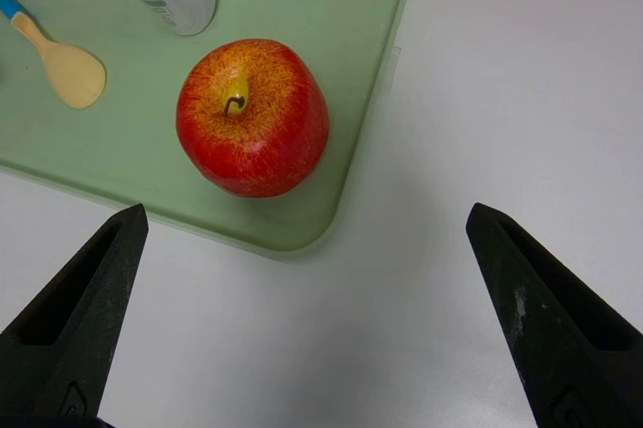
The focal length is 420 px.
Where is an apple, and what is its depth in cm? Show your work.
Location: (252, 116)
Edges: (205, 56), (300, 182)
Size in the image = √((300 - 205)² + (182 - 56)²) = 158 px
True size ≈ 7.9 cm
Depth = focal length · true size / size in the image = 420 · 7.9 / 158 = 21.0 cm
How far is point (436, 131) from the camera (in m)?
0.23
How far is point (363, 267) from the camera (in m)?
0.24
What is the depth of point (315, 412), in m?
0.24
